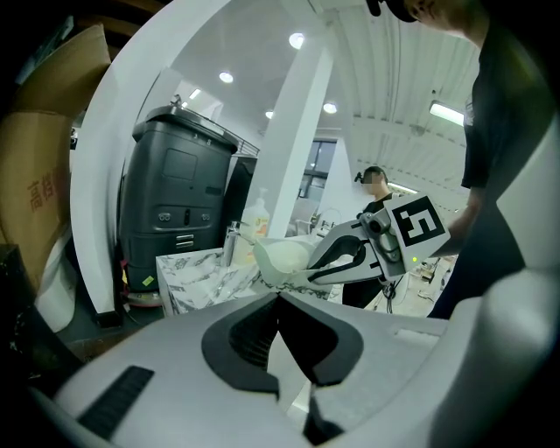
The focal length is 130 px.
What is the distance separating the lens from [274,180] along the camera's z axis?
72.9 centimetres

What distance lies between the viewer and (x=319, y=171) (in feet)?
18.925

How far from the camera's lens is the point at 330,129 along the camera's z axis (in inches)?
177.90

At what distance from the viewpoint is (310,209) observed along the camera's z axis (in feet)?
6.102

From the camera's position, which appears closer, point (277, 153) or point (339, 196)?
point (277, 153)

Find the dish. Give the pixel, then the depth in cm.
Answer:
[281, 258], 17.9 cm

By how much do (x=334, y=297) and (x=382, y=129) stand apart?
273.0 cm

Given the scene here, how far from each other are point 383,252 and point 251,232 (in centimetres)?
41.1

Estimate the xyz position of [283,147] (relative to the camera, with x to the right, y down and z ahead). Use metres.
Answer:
(0.024, -0.439, 0.691)

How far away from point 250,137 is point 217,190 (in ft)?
18.003

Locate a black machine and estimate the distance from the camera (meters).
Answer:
(174, 202), 0.527 meters

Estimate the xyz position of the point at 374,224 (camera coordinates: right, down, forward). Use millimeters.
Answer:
(131, 0, 161)

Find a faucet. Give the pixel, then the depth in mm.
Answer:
(230, 241), 437 mm

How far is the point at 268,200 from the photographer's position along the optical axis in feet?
2.467

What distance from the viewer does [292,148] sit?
0.663 metres

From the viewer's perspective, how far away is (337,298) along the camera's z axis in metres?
0.367

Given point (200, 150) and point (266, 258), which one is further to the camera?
point (200, 150)

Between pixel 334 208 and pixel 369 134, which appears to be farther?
pixel 334 208

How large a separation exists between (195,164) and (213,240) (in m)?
0.468

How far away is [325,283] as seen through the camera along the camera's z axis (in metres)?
0.172
